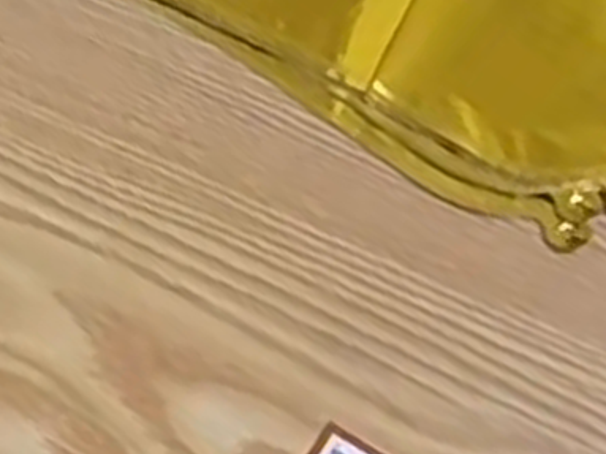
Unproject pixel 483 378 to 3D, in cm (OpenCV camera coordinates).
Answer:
(5.9, 4.9, 42.1)

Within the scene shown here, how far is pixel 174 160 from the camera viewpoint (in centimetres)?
44.6

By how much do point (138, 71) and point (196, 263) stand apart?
82 millimetres

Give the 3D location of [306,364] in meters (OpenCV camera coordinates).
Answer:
(0.000, 0.045, 0.416)

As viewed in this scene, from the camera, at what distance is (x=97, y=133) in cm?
44.8

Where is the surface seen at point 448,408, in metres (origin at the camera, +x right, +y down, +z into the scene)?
(0.047, 0.058, 0.415)

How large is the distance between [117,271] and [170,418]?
0.054 meters

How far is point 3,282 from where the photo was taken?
1.374 ft

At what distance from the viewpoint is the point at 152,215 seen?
0.435 metres

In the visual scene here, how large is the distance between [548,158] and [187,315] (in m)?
0.144

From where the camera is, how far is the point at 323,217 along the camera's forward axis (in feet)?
1.448

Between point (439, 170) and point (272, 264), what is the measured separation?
0.071m

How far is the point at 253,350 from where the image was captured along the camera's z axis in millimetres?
417

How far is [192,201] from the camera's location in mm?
440

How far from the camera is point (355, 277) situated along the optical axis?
43.2cm

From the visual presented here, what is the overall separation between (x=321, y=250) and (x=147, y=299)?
0.207 feet

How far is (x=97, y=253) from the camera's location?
0.427 m
